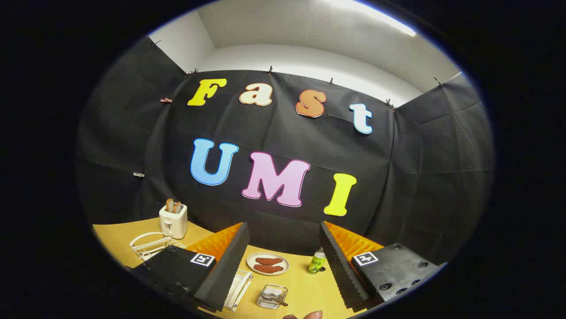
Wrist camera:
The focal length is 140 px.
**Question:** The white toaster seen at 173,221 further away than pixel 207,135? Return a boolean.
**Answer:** false

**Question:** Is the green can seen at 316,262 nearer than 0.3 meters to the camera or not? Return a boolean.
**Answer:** false

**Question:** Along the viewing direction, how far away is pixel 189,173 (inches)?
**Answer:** I'd estimate 31.1 inches.

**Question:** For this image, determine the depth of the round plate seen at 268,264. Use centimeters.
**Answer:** Maybe 50.9 centimeters.

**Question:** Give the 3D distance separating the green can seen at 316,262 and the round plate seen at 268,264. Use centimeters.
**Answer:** 22.3 centimeters

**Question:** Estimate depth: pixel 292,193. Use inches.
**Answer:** 31.3 inches.

